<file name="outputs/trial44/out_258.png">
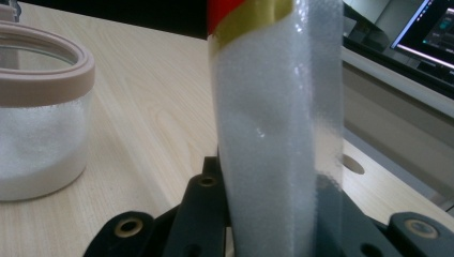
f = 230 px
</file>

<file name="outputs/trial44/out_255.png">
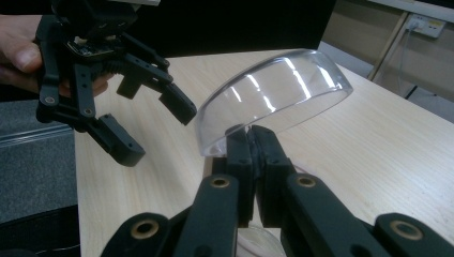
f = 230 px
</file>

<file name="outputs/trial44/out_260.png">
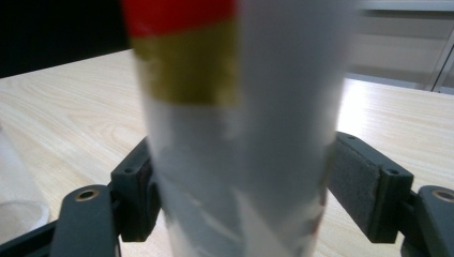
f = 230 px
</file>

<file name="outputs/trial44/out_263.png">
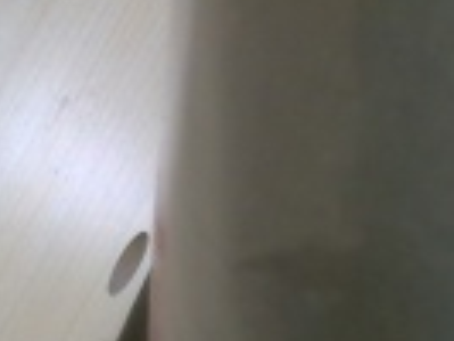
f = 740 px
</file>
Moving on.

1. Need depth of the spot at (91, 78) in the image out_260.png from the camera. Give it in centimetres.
It's 45.4 cm away.
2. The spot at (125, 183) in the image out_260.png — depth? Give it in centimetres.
The spot at (125, 183) in the image out_260.png sits about 6.7 cm away.
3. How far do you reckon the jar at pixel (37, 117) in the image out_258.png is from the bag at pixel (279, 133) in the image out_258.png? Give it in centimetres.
My estimate is 13.6 cm.
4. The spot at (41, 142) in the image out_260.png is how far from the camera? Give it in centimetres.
Somewhere near 26.6 cm.
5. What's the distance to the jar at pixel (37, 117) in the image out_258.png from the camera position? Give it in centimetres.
Close to 12.6 cm.
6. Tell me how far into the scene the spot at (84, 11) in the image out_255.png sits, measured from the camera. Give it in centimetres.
Roughly 16.7 cm from the viewpoint.
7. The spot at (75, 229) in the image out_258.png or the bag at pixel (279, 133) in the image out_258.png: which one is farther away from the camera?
Probably the spot at (75, 229) in the image out_258.png.
